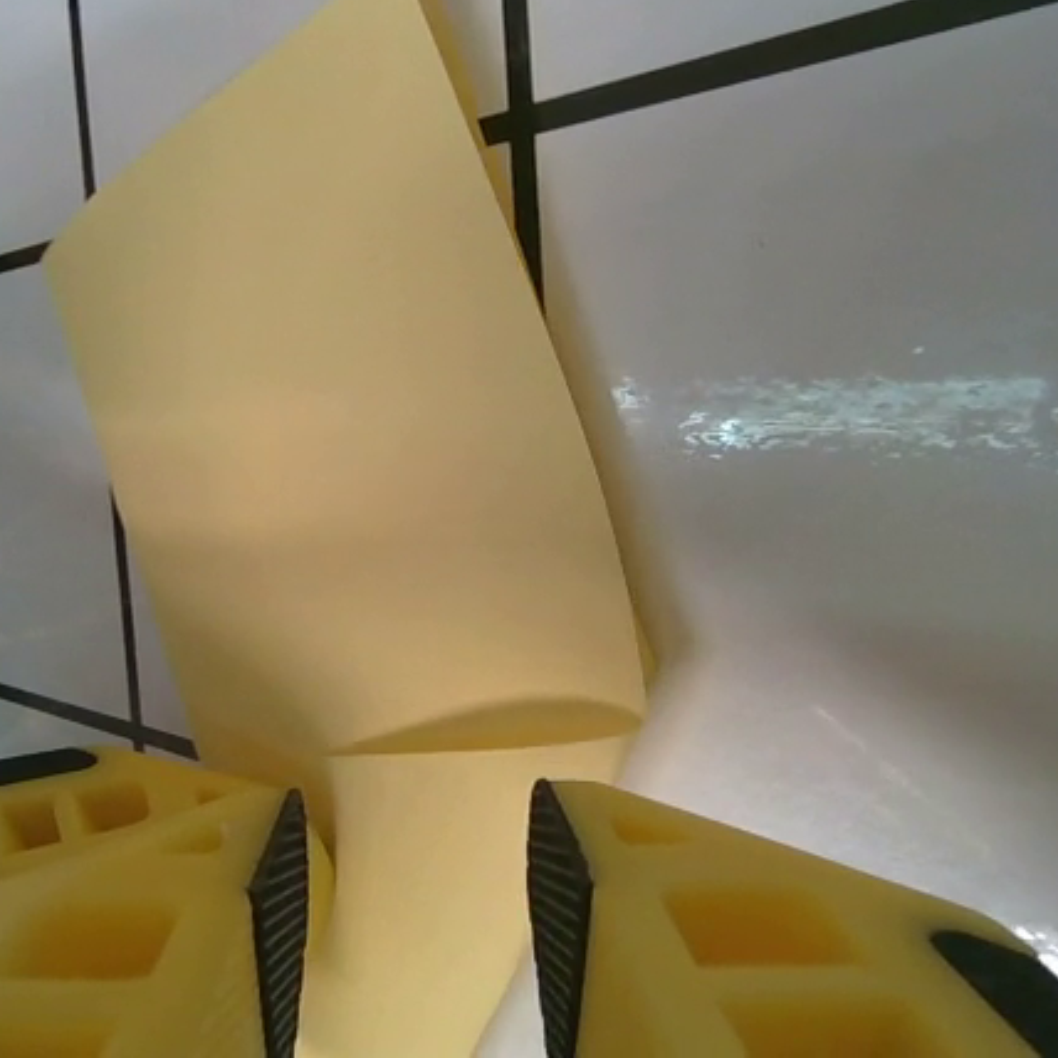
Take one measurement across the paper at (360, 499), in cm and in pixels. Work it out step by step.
Physical size ~ 13.9 cm
Edge pixels: (224, 91), (513, 959)
Apparent size = sqrt((513 - 224)**2 + (959 - 91)**2) = 915 px
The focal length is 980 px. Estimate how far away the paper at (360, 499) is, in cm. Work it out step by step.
Distance from the camera = focal length * physical size / apparent size = 980 * 13.9 / 915 = 14.9 cm
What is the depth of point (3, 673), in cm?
23.5
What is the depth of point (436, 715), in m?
0.145
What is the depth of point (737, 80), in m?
0.109
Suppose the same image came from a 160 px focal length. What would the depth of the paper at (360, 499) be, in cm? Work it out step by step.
Distance from the camera = focal length * physical size / apparent size = 160 * 13.9 / 915 = 2.4 cm
